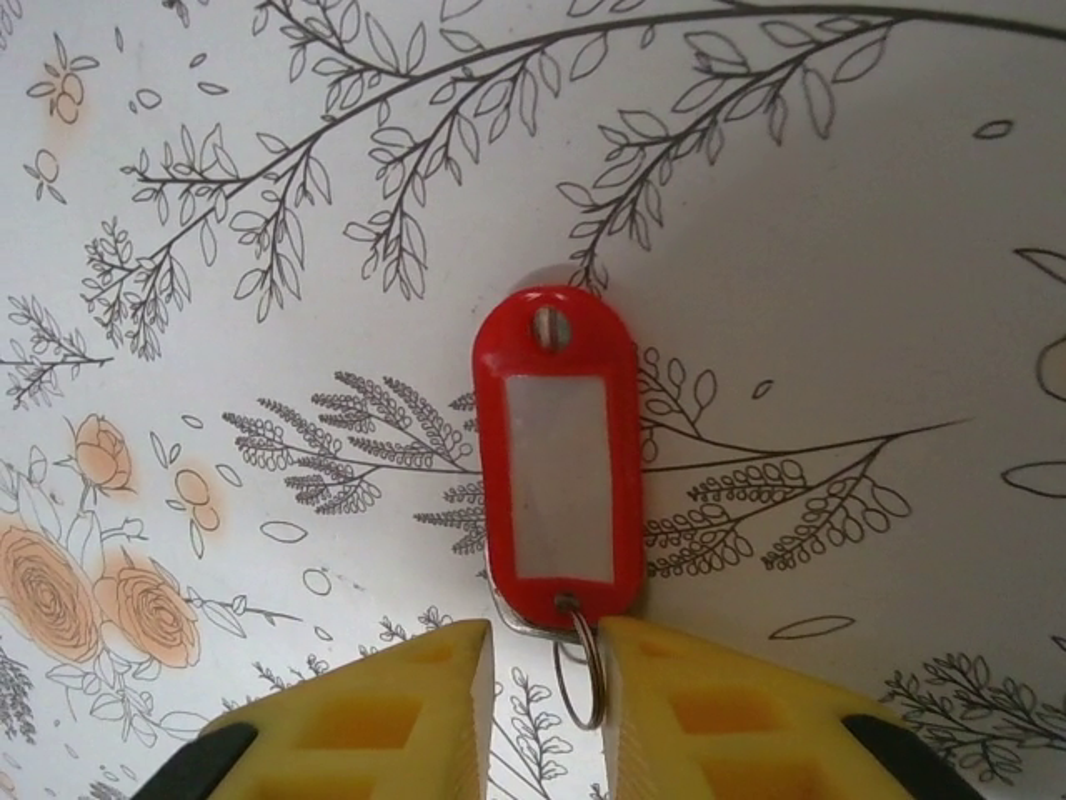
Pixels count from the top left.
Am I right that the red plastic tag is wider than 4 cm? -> No
